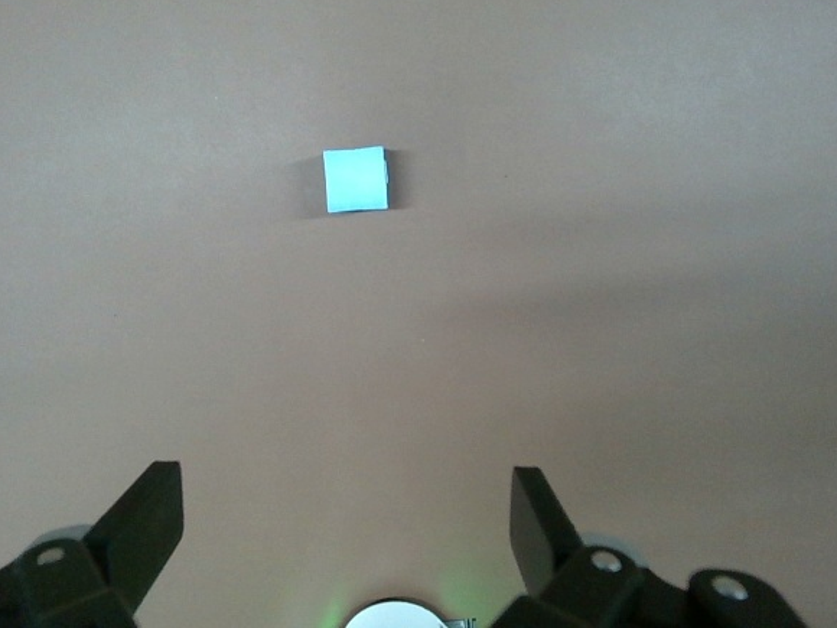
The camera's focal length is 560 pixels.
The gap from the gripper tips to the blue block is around 41.9cm.
